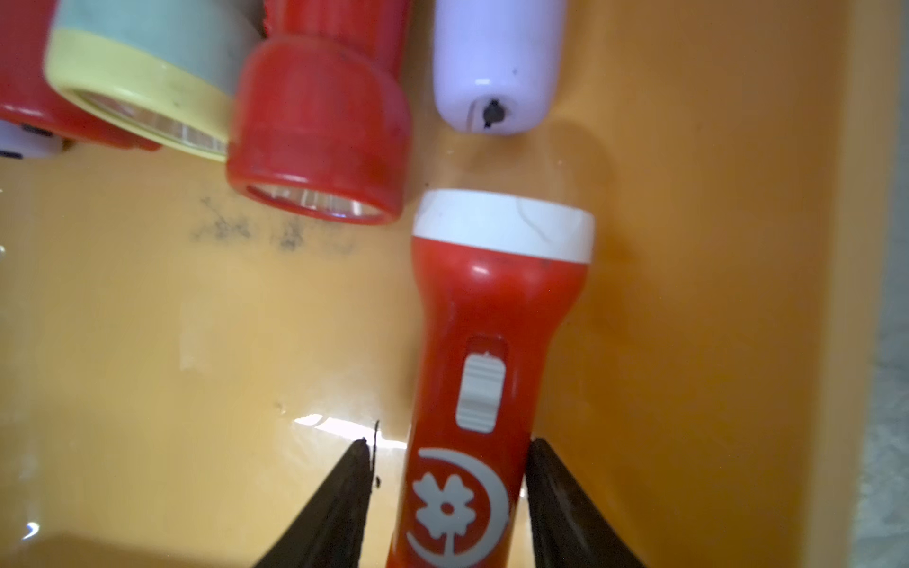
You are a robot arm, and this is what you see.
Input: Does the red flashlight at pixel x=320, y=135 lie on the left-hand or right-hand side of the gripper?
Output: Left
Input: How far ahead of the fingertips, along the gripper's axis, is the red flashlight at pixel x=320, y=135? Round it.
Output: About 3 cm
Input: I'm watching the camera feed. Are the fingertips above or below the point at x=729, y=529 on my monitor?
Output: Above
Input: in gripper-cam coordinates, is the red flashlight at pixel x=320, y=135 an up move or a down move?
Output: Up
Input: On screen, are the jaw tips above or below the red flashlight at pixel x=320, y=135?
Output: Below
